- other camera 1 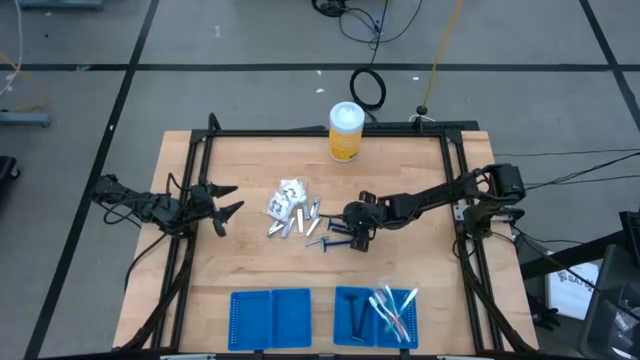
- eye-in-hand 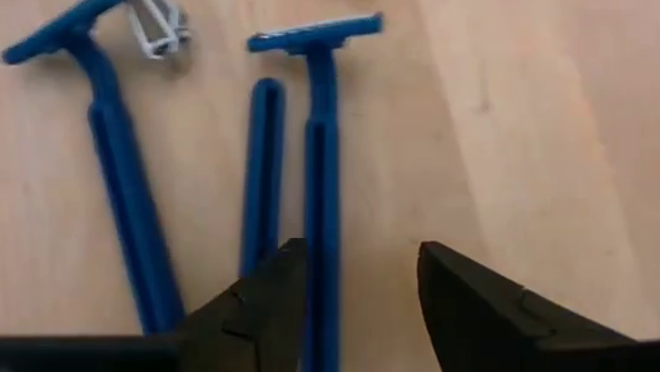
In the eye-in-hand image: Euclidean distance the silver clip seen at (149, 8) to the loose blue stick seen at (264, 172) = 6.2 centimeters
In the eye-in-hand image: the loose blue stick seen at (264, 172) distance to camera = 12.0 centimeters
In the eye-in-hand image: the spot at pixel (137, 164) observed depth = 11.7 centimeters
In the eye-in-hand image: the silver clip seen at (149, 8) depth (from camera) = 12.2 centimeters
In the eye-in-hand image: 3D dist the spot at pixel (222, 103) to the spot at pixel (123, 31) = 4.0 centimeters
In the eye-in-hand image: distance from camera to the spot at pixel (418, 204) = 12.6 centimeters
